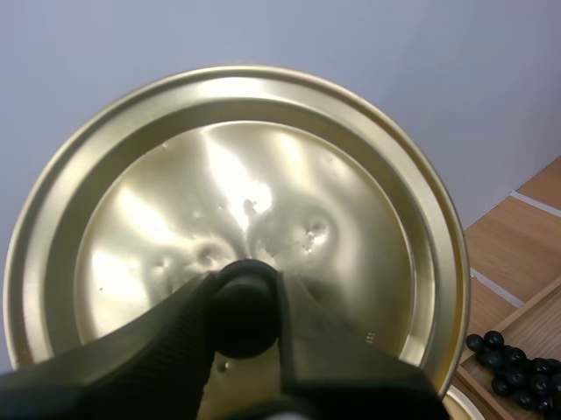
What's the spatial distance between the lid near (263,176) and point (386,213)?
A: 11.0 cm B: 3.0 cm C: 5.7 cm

C

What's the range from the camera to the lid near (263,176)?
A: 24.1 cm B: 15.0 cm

B

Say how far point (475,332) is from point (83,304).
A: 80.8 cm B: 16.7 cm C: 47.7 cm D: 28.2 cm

C

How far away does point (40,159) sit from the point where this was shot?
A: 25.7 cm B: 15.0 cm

A

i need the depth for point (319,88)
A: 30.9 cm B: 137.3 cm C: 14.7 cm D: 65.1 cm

C

